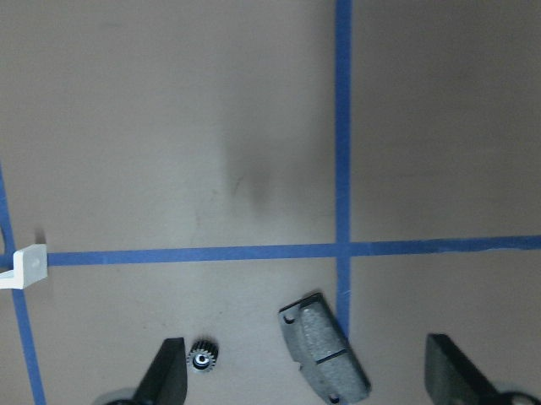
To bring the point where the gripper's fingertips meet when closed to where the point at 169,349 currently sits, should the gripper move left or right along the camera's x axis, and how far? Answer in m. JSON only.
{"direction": "left", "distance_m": 0.048}

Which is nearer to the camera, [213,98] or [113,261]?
[213,98]

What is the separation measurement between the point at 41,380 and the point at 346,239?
266 mm

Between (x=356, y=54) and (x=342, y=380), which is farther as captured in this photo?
(x=342, y=380)

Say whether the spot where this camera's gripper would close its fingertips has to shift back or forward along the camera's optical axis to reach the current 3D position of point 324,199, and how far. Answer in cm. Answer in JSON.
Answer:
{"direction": "forward", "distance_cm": 10.5}

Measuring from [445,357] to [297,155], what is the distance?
0.16 metres

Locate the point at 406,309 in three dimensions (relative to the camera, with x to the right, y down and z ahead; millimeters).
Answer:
(95, 75, 280)

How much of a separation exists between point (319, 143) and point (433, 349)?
0.15 metres

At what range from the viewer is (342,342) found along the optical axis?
0.28 metres

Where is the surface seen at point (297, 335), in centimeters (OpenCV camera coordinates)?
(1.8, 9.5, 28.3)

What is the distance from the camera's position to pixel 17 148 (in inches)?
10.57

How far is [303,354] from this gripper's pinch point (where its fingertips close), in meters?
0.14

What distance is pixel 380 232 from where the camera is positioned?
268mm

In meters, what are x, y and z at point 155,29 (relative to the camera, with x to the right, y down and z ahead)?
(-0.073, -0.109, 0.246)

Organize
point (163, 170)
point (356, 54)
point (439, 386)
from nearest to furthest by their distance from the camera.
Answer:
point (439, 386) < point (356, 54) < point (163, 170)

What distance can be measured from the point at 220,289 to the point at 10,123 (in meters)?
0.18

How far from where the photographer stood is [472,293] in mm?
274

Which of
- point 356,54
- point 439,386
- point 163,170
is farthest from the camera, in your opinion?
point 163,170

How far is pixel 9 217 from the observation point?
281 mm

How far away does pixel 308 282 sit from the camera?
0.28 metres

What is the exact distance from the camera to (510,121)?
9.75 inches

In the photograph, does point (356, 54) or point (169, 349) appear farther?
point (356, 54)

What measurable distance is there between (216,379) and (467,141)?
24.8 cm

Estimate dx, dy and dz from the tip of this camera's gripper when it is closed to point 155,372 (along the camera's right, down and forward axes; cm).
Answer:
(-4.8, -0.6, -4.1)

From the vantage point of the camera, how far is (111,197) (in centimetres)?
27.3

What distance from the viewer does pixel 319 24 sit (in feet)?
0.79

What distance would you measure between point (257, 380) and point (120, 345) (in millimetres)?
108
